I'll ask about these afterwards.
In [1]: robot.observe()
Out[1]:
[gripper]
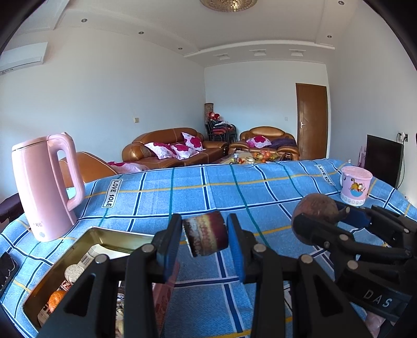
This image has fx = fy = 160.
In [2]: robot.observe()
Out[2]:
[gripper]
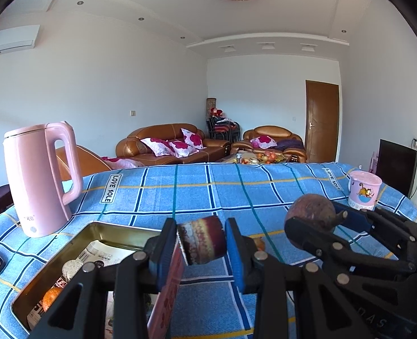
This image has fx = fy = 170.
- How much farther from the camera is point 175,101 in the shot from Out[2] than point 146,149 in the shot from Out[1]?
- 110.4 centimeters
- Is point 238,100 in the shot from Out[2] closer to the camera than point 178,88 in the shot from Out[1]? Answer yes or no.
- no
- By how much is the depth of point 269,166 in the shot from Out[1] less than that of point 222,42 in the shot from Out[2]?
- 272.0 centimeters
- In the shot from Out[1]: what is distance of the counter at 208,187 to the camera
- 36.8 centimeters
